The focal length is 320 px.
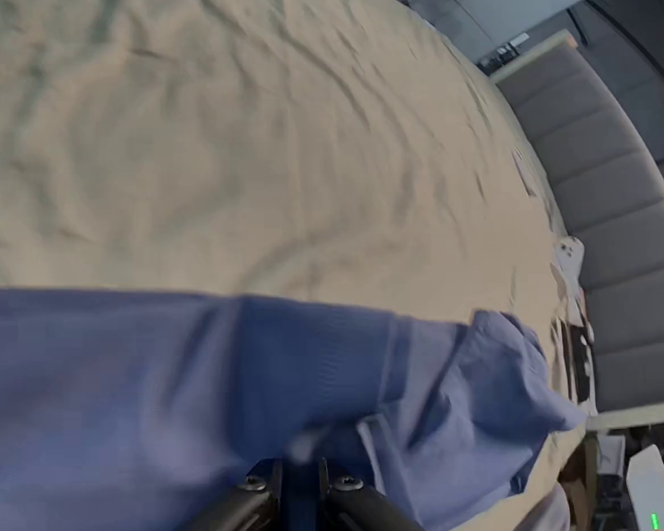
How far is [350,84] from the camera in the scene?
0.27 meters

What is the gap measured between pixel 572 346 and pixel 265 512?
2.194ft

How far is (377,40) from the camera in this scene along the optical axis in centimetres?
38.9

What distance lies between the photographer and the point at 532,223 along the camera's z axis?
0.53m

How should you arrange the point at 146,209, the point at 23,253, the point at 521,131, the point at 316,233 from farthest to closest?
the point at 521,131 > the point at 316,233 > the point at 146,209 > the point at 23,253

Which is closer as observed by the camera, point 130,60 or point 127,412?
point 127,412

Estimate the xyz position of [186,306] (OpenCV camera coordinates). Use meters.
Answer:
(-0.056, 0.015, 0.116)

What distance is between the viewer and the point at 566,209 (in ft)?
2.51

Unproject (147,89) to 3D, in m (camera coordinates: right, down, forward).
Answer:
(-0.095, -0.101, 0.143)

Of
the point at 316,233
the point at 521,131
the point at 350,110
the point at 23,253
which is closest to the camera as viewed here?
the point at 23,253

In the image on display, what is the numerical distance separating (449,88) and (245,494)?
2.054ft

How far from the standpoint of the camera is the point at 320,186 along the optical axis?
19.5 centimetres

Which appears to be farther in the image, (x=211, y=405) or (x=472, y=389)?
(x=472, y=389)

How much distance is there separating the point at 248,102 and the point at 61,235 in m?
0.14

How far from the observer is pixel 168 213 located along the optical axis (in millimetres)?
129

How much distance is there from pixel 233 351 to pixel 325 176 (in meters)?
0.13

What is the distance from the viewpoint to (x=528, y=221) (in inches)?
20.27

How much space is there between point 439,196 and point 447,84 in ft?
1.15

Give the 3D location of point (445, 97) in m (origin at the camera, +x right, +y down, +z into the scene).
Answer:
(0.179, -0.268, 0.458)

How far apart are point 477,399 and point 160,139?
0.20 m

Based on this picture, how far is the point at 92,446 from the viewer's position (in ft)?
0.24

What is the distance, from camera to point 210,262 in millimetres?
134

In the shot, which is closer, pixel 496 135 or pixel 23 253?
pixel 23 253
